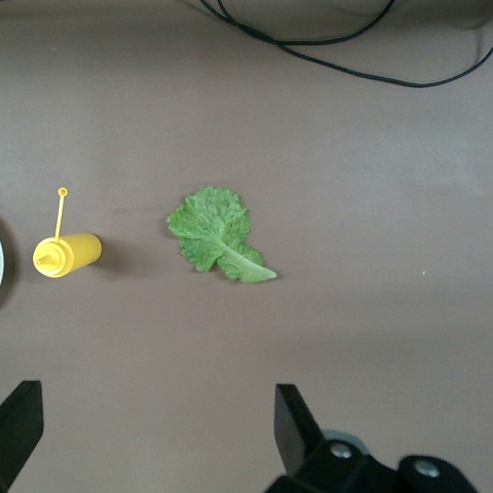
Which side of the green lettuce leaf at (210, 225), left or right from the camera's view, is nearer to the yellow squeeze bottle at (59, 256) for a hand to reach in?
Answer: Left.
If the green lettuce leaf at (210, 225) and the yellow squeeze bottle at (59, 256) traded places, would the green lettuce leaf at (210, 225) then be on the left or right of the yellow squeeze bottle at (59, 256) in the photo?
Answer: Left.
